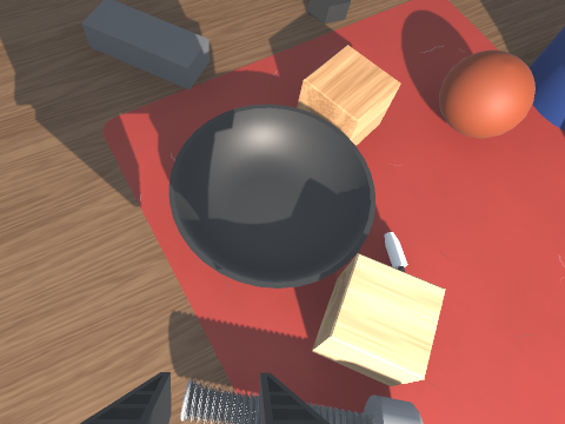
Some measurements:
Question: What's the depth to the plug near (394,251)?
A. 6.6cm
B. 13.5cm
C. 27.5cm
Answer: C

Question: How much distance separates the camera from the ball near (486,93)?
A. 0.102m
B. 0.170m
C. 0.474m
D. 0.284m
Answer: D

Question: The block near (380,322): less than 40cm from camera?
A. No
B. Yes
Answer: B

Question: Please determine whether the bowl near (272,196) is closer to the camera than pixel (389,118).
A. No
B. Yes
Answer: B

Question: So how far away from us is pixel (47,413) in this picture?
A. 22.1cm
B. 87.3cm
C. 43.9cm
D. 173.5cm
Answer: A

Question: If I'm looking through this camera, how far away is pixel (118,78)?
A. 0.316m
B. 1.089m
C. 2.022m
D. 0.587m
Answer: A

